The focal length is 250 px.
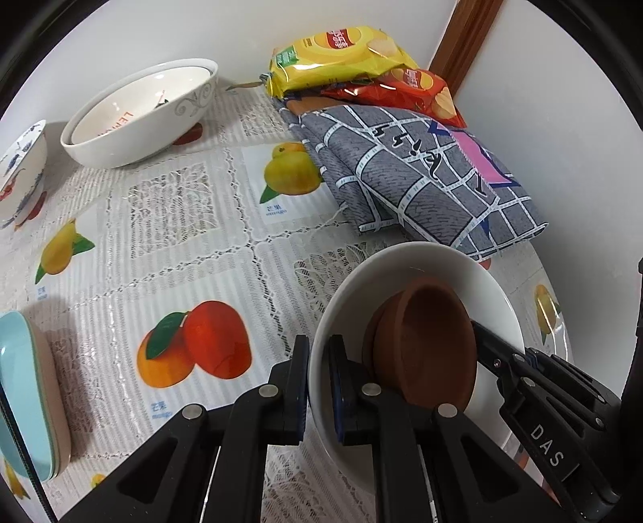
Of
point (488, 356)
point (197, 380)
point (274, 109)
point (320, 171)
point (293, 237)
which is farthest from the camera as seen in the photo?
point (274, 109)

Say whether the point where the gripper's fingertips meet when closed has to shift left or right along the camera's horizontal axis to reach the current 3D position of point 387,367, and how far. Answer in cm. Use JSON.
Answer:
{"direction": "right", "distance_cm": 2.7}

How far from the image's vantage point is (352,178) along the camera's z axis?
18.0cm

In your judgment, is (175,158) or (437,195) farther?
(175,158)

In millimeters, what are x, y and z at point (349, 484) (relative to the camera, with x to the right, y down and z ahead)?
(21, 136, 123)

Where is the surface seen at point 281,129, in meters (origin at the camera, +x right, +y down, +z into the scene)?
(-0.040, -0.167, 0.236)

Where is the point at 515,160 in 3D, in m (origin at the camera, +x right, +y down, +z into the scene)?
(0.371, -0.225, 0.312)

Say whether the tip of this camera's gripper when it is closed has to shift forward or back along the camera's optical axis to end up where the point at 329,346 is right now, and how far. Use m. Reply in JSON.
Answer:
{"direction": "back", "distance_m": 0.034}

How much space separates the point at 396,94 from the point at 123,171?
33.7 centimetres

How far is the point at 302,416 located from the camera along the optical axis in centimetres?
7.1

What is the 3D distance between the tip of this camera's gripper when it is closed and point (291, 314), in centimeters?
3.7

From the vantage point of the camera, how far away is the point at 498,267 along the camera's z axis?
21.5 cm

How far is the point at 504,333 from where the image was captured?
11.1cm

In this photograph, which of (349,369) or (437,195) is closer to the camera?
(349,369)

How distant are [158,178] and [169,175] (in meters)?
0.011

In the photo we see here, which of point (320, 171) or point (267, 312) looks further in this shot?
point (320, 171)

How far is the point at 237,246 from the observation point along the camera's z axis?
0.173m

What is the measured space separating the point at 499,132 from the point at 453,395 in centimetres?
49.1

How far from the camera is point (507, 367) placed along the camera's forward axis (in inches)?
3.64

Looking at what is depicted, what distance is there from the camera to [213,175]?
0.192 m

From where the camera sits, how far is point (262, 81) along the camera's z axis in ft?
0.926

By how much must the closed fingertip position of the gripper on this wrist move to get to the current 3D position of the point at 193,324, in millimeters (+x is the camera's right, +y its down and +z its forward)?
(-81, -5, 16)

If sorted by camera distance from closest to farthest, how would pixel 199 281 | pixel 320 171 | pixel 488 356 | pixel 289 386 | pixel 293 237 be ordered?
pixel 289 386, pixel 488 356, pixel 199 281, pixel 293 237, pixel 320 171

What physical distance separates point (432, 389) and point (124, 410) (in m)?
0.195

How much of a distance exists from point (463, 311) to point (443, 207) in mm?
64

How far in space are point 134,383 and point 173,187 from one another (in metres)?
0.163

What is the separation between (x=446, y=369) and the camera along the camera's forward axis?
0.114 metres
